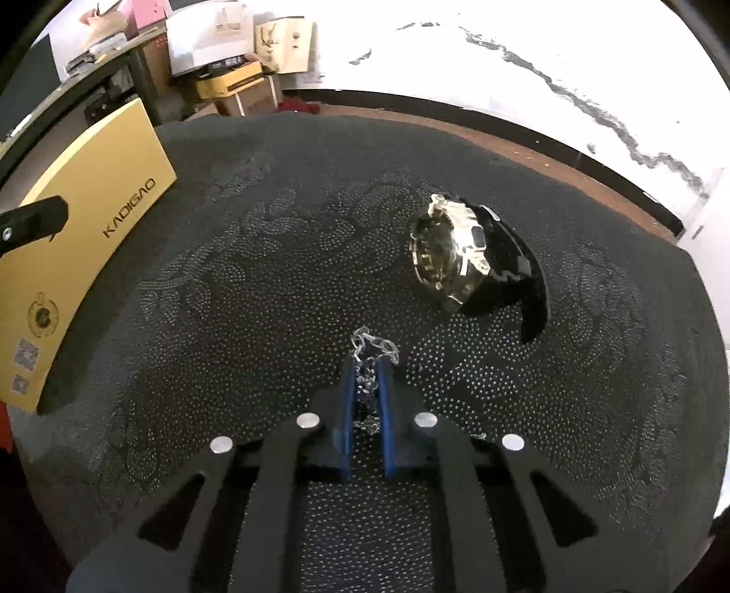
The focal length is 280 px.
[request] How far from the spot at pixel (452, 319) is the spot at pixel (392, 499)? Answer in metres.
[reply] 0.094 meters
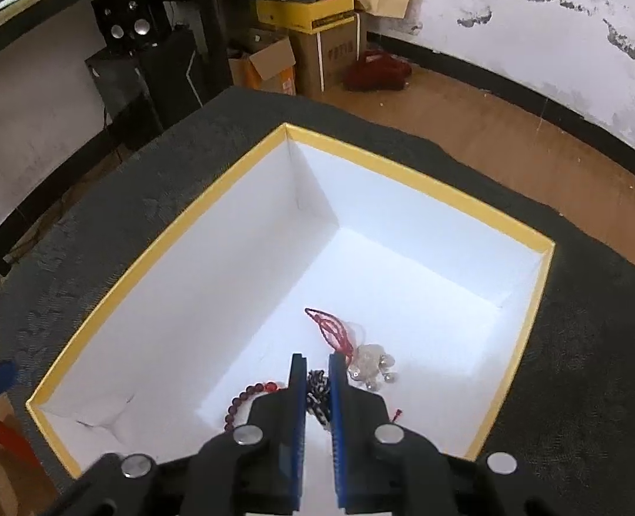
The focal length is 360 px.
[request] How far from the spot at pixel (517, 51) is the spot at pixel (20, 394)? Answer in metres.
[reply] 1.695 meters
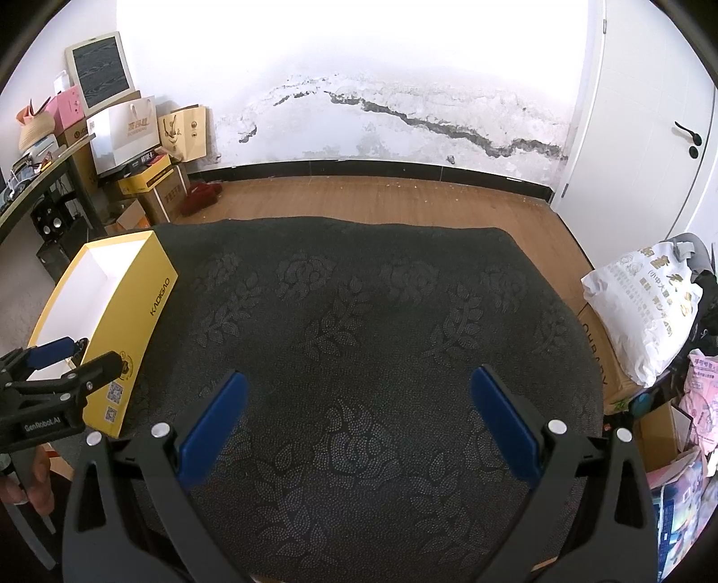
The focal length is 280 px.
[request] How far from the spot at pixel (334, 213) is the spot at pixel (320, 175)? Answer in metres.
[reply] 0.435 meters
